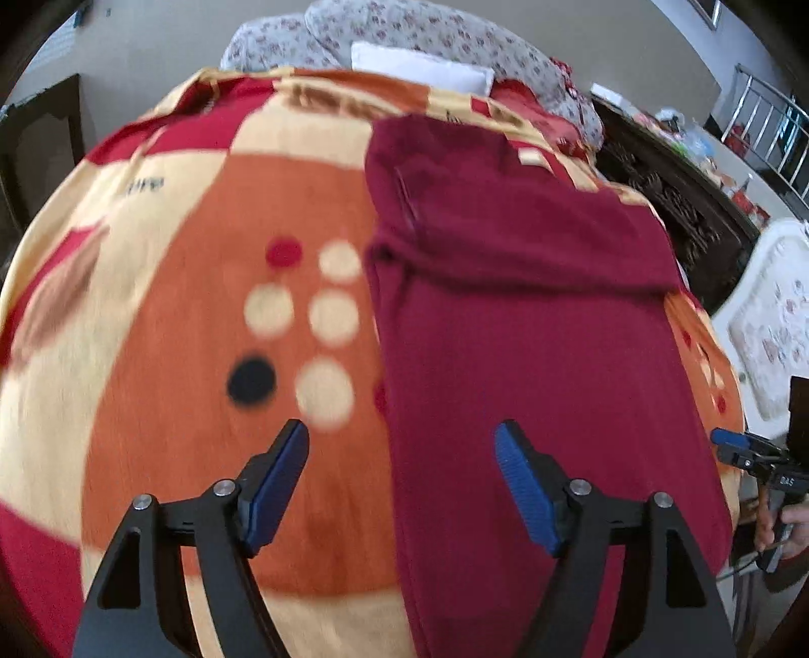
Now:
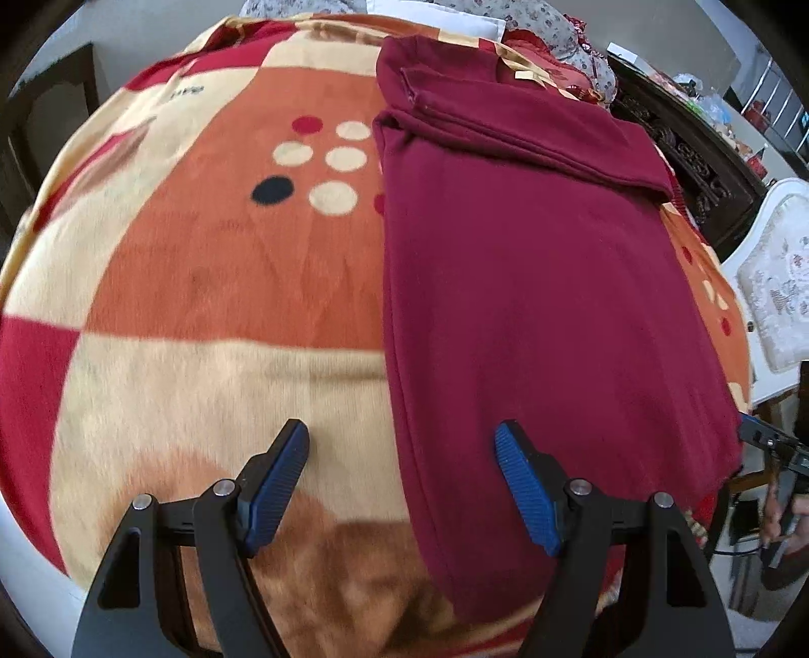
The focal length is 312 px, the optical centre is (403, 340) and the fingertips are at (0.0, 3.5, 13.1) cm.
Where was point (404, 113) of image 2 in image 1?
[401, 241]
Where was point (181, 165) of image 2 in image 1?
[137, 327]
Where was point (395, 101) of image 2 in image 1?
[390, 220]
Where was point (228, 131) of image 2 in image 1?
[190, 267]
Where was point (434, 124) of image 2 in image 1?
[435, 256]
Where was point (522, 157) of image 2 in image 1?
[529, 285]
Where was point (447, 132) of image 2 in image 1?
[451, 269]
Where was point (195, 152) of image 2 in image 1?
[152, 303]
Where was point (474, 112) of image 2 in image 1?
[480, 231]
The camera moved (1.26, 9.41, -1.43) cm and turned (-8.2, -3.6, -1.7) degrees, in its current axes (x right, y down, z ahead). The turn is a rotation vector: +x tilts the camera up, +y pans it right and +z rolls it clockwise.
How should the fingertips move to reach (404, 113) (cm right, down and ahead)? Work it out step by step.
Same point in image 1: (401, 241)
Lens distortion: too large to triangulate
Depth by eye ≈ 21.1 cm
Right of the camera ≈ 0.1 cm
Down from the camera ≈ -19.1 cm
Offset = (right, down, depth) - fingertips = (0.1, -19.1, 21.1) - (0.0, 3.5, 13.1) = (0.1, -22.6, 8.0) cm
Between the fingers? no
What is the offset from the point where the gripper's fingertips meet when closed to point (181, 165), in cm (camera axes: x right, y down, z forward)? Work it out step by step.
Same point in image 1: (137, 327)
Lens distortion: too large to triangulate
Depth by eye ≈ 15.8 cm
Right of the camera ≈ -16.3 cm
Down from the camera ≈ -12.9 cm
Offset = (right, down, depth) - fingertips = (-16.3, -12.9, 15.8) - (0.0, 3.5, 13.1) = (-16.3, -16.4, 2.7) cm
Between the fingers? no
